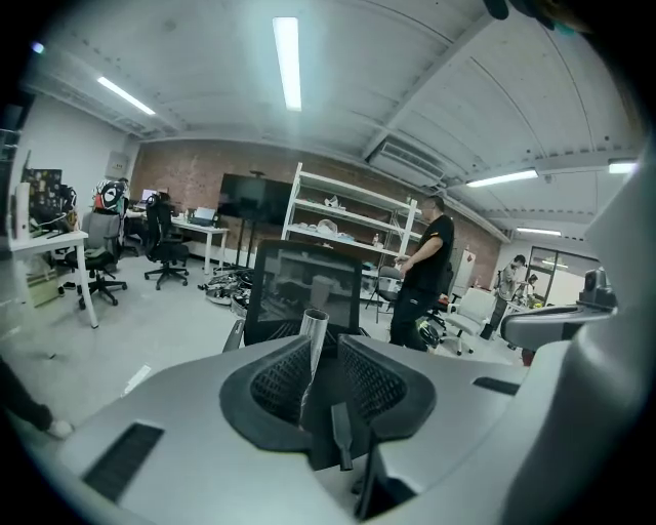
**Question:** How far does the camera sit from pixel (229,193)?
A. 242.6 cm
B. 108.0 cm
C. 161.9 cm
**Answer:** A. 242.6 cm

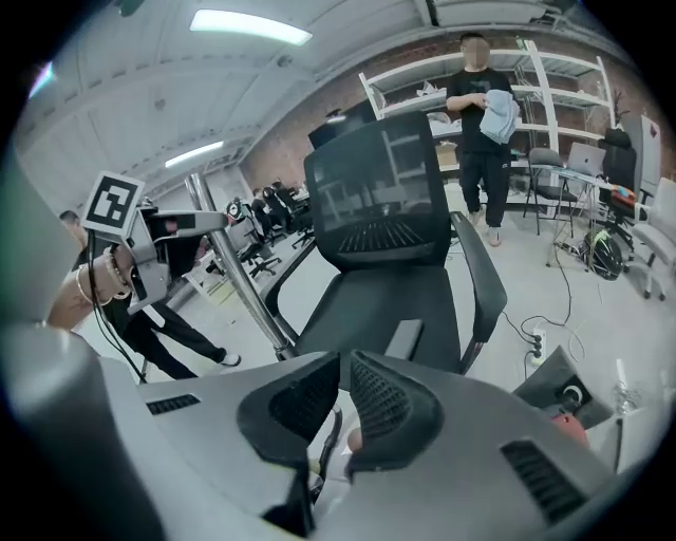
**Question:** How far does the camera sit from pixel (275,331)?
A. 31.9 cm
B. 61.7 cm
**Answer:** A. 31.9 cm

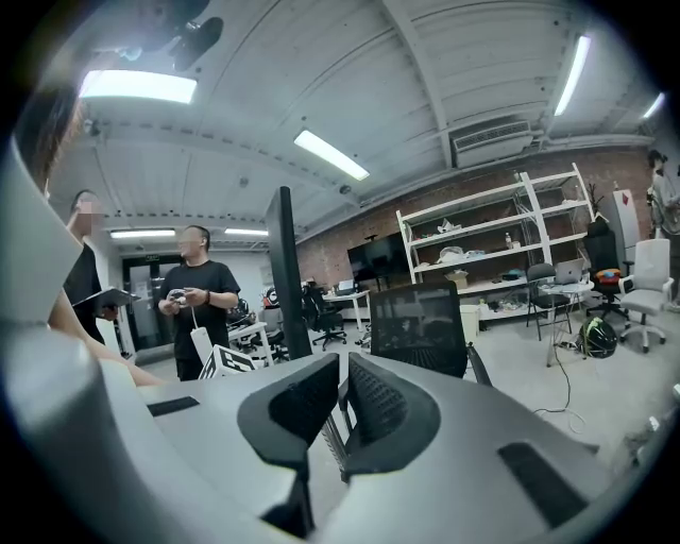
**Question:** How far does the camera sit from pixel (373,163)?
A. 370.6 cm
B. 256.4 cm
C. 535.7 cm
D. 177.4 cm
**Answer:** B. 256.4 cm

